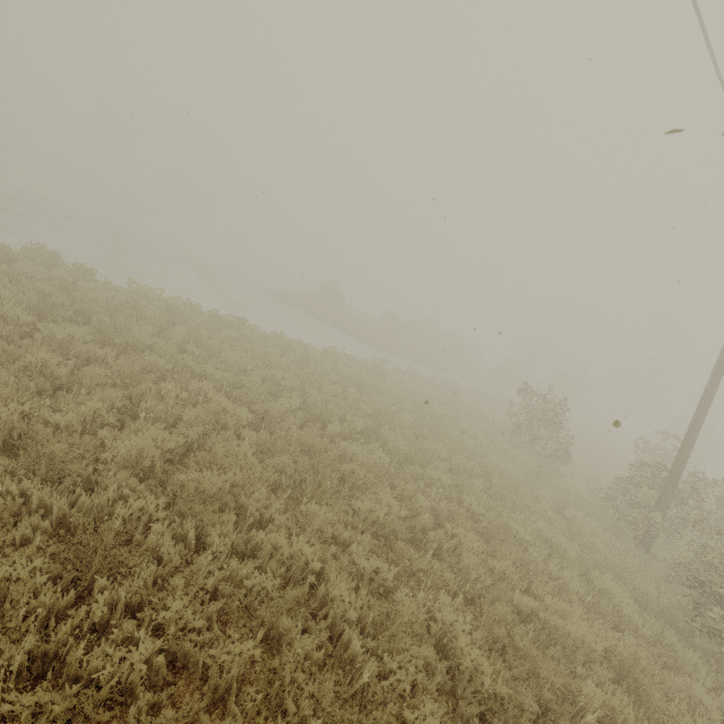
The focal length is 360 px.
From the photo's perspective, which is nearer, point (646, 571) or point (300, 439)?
point (300, 439)

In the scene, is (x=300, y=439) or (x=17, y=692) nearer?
(x=17, y=692)

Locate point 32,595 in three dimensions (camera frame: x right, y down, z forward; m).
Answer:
(-2.80, 1.99, 3.08)

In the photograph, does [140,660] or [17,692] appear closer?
[17,692]

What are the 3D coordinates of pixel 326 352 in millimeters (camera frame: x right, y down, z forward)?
(-1448, -391, 14711)

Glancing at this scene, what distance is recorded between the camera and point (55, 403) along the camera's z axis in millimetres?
5922

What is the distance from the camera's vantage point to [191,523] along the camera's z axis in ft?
15.1

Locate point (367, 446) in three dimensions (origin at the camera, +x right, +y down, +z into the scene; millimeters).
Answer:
(120, 1992, 8555)

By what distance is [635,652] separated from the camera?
537cm

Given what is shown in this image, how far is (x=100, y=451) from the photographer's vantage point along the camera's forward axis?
5.05m

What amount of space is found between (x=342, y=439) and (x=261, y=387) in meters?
2.44

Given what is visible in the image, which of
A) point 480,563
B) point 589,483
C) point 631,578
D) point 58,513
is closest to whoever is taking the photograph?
point 58,513

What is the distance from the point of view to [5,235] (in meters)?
13.8

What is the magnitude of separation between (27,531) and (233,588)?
219cm

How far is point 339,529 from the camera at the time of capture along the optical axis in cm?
566

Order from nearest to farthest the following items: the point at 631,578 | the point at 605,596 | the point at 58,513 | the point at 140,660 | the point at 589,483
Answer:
the point at 140,660 → the point at 58,513 → the point at 605,596 → the point at 631,578 → the point at 589,483

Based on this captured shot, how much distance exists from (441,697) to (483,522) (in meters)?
3.85

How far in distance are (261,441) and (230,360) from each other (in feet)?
12.8

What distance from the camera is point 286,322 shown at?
21.4 meters

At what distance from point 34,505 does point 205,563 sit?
2009 mm

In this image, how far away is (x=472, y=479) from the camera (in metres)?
9.26

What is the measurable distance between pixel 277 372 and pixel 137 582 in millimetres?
6905
